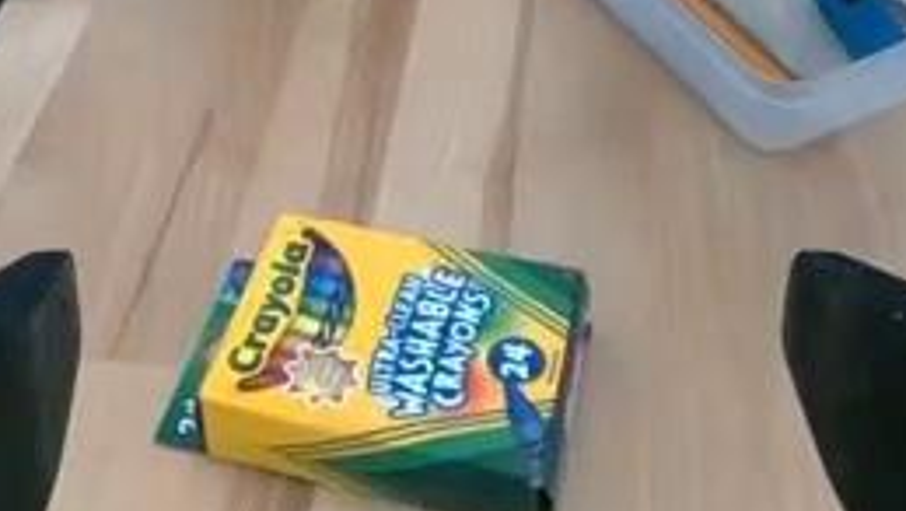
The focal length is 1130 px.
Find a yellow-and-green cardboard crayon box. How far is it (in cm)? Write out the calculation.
Location: (379, 372)
Opposite edges: (351, 487), (414, 240)
Span in pixels = sqrt((414 - 351)^2 + (487 - 240)^2) = 255 px
Physical span: about 7.6 cm
Distance = focal length * physical span / span in pixels = 1130 * 7.6 / 255 = 33.7 cm
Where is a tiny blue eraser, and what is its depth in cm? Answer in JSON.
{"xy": [862, 22], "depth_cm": 41.7}
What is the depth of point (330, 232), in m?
0.353
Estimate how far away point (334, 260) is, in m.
0.347
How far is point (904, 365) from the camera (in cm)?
8.7
